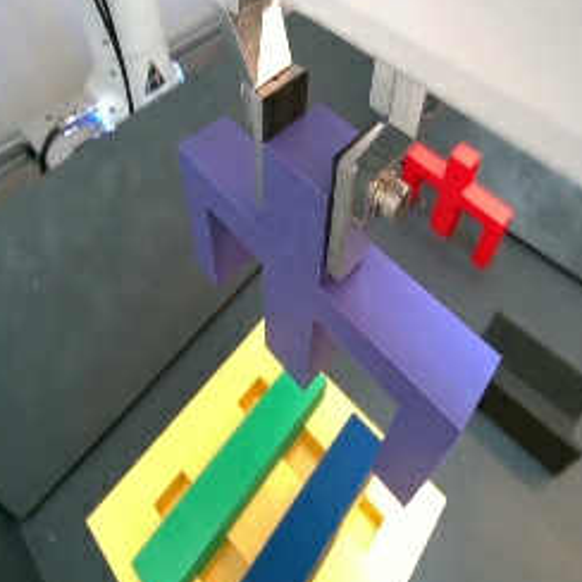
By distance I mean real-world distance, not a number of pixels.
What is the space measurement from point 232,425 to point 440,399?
27.3 cm

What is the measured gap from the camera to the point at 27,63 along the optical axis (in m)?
0.691

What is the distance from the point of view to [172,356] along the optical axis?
1.490ft

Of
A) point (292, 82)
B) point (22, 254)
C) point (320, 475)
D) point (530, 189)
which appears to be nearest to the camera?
point (292, 82)

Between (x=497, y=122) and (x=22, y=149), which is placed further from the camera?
(x=22, y=149)

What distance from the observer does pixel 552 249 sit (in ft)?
1.768

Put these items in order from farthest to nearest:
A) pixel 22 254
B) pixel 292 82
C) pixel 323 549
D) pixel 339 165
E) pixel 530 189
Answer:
pixel 530 189 > pixel 22 254 > pixel 323 549 > pixel 292 82 > pixel 339 165

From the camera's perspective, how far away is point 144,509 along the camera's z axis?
12.95 inches

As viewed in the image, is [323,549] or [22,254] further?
[22,254]

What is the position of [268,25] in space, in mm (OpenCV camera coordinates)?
(-8, -67, 124)

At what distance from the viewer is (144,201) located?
43.5 cm

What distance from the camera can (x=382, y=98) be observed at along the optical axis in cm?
11.2

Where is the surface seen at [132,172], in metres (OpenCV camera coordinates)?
(-0.183, -0.102, 0.427)

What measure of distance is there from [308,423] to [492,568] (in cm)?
20.5

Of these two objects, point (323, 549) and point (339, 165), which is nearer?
point (339, 165)

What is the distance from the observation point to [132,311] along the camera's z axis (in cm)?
42.6

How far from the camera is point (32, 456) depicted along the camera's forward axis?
1.216 ft

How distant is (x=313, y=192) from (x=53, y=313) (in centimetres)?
36.5

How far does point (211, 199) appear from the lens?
0.597 ft

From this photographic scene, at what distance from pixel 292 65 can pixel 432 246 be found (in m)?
0.471

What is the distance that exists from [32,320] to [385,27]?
0.414 meters

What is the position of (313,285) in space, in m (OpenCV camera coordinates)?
(0.009, -0.002, 0.149)

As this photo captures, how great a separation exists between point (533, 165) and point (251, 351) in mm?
465
